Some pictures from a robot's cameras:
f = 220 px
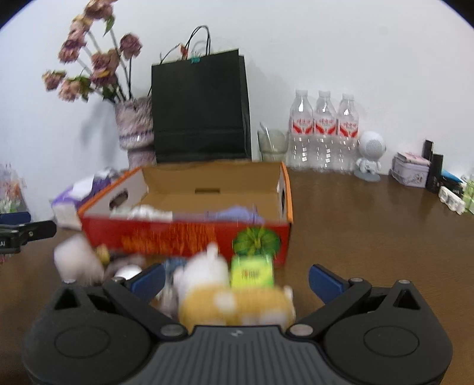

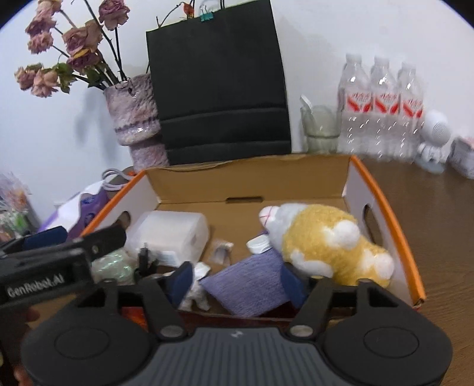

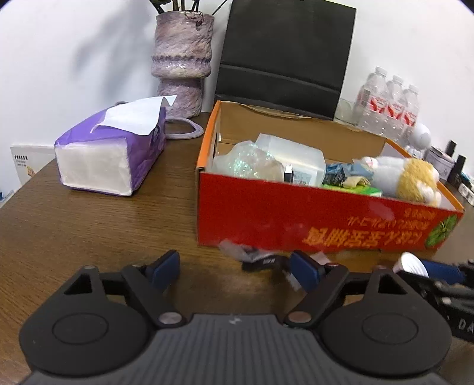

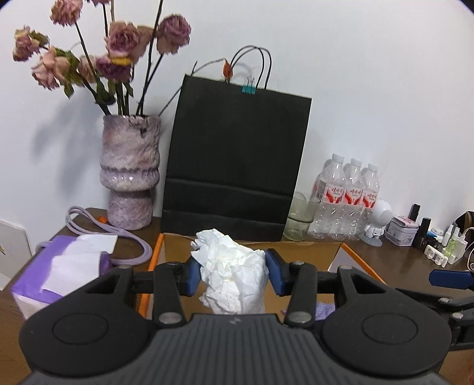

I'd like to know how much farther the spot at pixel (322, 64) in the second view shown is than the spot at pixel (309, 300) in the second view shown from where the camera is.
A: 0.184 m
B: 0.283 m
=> B
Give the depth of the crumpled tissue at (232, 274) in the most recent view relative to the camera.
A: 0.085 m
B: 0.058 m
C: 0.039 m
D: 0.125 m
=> D
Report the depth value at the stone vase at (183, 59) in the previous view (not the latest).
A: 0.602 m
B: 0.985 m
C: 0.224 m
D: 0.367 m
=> D
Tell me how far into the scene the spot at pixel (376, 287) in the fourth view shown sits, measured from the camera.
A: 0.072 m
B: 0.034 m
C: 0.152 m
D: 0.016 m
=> A
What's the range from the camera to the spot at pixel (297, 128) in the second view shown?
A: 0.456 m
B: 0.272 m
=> A
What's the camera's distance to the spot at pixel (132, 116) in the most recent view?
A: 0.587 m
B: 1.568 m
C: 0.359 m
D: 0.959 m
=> C
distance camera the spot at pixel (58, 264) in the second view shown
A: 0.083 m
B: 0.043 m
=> A
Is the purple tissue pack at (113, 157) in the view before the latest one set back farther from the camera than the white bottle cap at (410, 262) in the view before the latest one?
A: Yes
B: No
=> A
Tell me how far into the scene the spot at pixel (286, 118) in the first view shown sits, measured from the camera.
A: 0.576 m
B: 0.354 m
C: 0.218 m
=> A
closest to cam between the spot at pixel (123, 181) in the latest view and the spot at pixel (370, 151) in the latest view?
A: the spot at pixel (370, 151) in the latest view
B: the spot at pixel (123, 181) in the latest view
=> B
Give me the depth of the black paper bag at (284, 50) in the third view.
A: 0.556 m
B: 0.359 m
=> B
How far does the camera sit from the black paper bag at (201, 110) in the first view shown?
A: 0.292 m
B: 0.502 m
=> B
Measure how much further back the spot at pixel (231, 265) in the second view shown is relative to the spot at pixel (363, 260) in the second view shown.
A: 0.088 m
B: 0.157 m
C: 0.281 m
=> A
